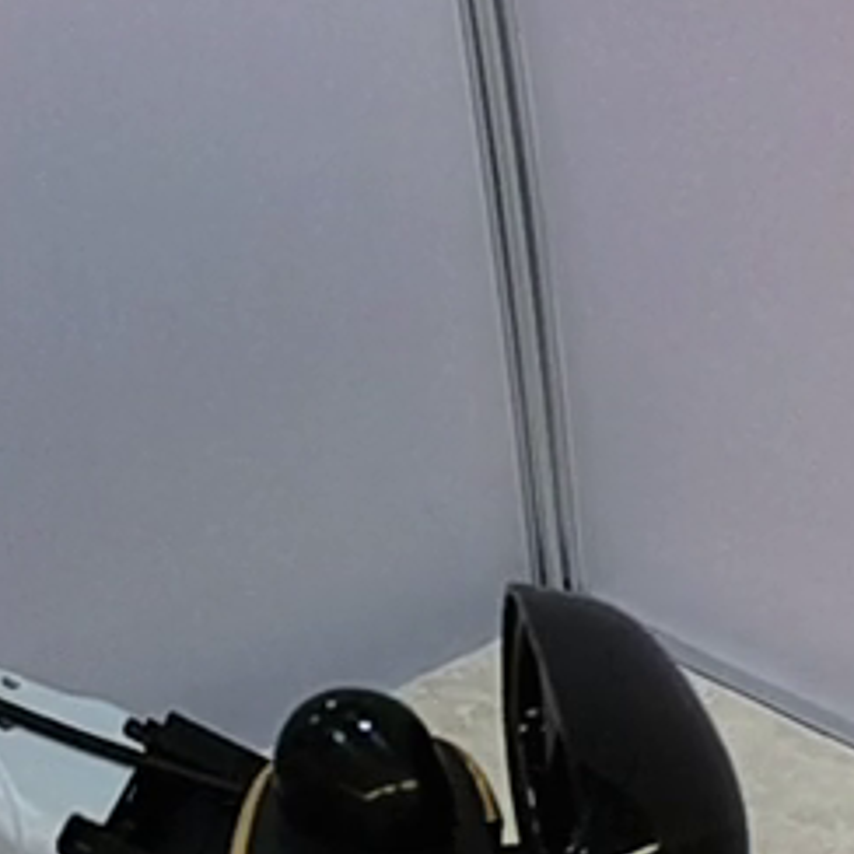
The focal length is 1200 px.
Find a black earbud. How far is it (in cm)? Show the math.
Pixel: (358, 754)
Edges: (274, 770), (442, 770)
Span in the image = 442 - 274 = 168 px
Actual span ~ 1.4 cm
Depth = focal length * actual span / span in the image = 1200 * 1.4 / 168 = 10.0 cm
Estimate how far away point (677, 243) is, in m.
0.78
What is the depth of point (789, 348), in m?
0.72
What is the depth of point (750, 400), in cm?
76.2
